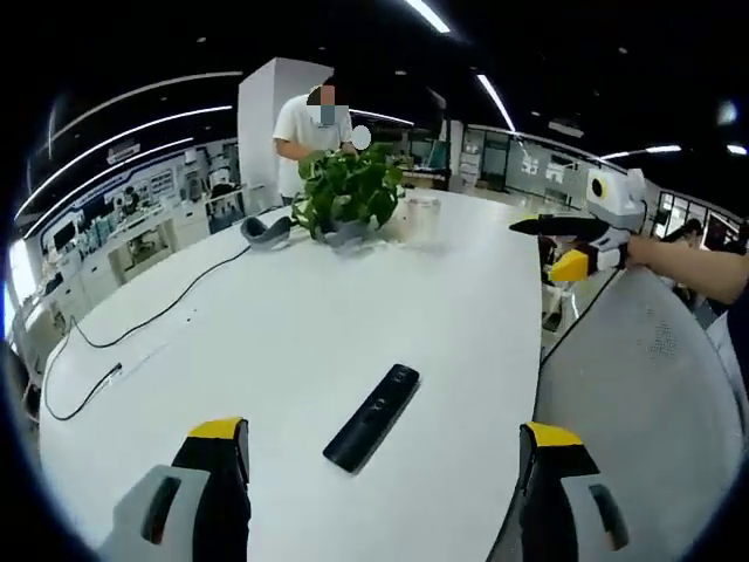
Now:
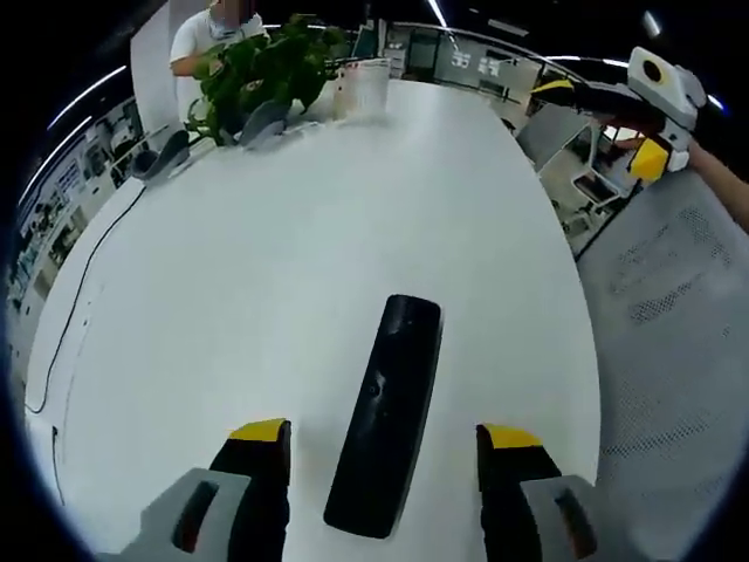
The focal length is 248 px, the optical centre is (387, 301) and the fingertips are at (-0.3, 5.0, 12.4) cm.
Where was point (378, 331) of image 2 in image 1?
[381, 377]
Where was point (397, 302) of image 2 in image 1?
[397, 368]
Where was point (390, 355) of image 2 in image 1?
[382, 393]
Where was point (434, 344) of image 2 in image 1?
[409, 394]
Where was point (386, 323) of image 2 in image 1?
[387, 374]
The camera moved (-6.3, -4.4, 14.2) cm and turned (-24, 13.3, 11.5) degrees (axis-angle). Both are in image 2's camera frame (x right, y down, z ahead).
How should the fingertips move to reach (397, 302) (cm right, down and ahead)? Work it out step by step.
In image 1: (397, 368)
Lens distortion: small
Corrected for the turn = (397, 368) rotated by (24, -13.3, -11.5) degrees = (341, 265)
Parallax in x = 341 − 397 = -56 px
Pixels from centre = 341 − 387 = -46 px
Depth = (focal length × move right − pixels from centre × move ahead) ÷ parallax = (248 × (-6.3) − (-46) × 14.2) ÷ (-56) = (-1562.4 − (-653.2)) ÷ (-56) = -909.2 ÷ (-56) = 16.2 cm
Right of the camera = (x − centre x) × depth ÷ focal length = (397 − 387) × 16.2 ÷ 248 = 0.7 cm
Down from the camera = (y − centre y) × depth ÷ focal length = (302 − 301) × 16.2 ÷ 248 = 0.1 cm
Offset = (right, down, depth) − fingertips = (0.7, 0.1, 16.2) − (-0.3, 5.0, 12.4) = (1.0, -4.9, 3.8) cm
If I closed now, would that point be between the fingertips? no
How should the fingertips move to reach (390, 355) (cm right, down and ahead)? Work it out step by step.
In image 1: (382, 393)
Lens distortion: too large to triangulate
Depth by eye ≈ 14.9 cm
Right of the camera = (x − centre x) × depth ÷ focal length = (390 − 387) × 14.9 ÷ 248 = 0.2 cm
Down from the camera = (y − centre y) × depth ÷ focal length = (355 − 301) × 14.9 ÷ 248 = 3.2 cm
Offset = (right, down, depth) − fingertips = (0.2, 3.2, 14.9) − (-0.3, 5.0, 12.4) = (0.5, -1.8, 2.5) cm
If I closed now, would that point be between the fingertips? no
